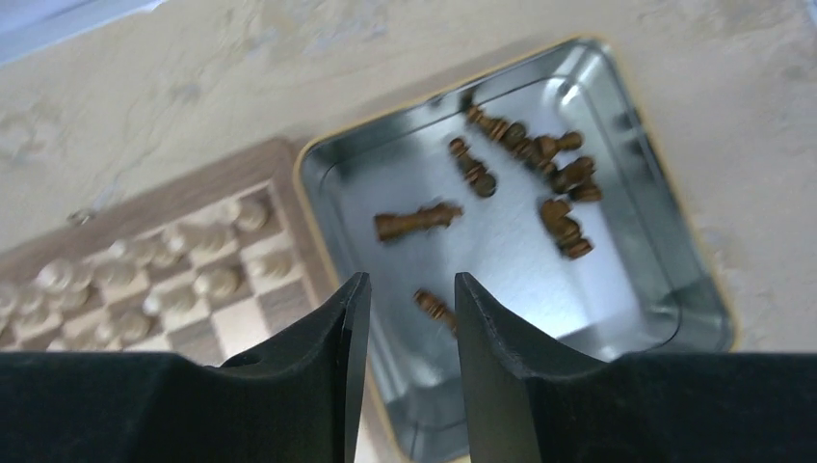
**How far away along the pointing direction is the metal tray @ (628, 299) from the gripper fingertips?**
5.0 cm

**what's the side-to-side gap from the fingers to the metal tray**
13.3 cm to the right

